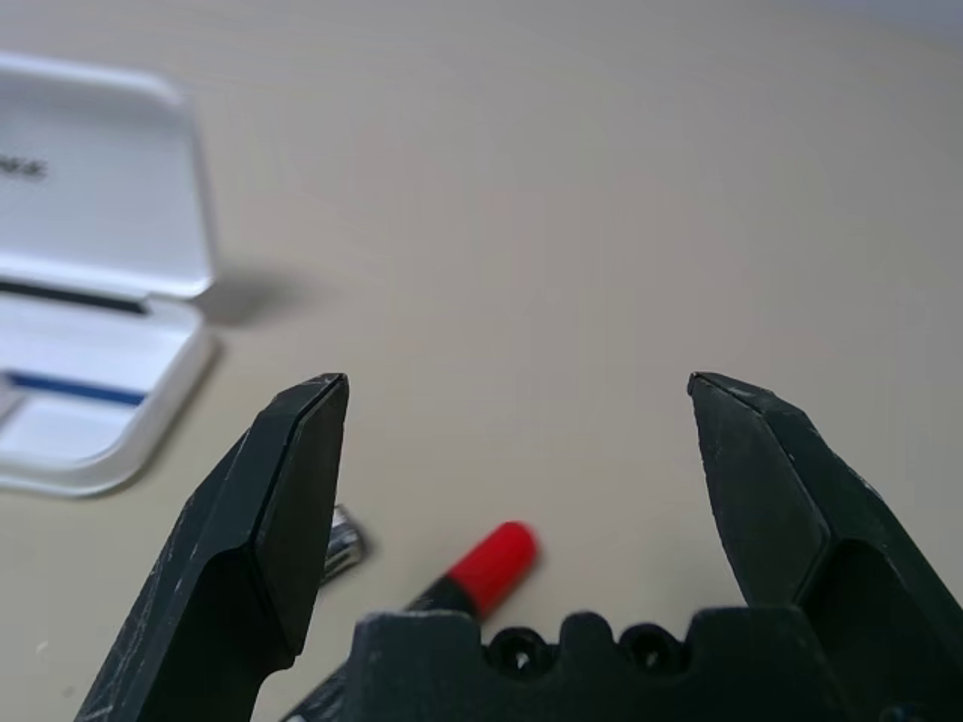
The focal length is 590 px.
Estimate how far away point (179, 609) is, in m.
0.065
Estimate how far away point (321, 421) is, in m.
0.103
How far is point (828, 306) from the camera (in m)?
0.327
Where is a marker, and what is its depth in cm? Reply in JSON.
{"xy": [483, 578], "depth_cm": 17.6}
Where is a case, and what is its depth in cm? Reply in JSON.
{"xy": [106, 229], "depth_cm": 23.9}
